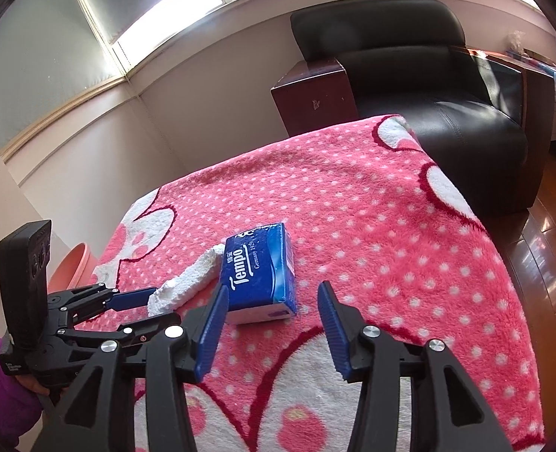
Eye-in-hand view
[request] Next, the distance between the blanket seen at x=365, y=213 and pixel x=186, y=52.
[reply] Around 1.297 metres
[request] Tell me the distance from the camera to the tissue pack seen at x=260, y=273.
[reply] Around 0.154 metres
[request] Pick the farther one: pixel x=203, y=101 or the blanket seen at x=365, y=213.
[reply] Pixel x=203, y=101
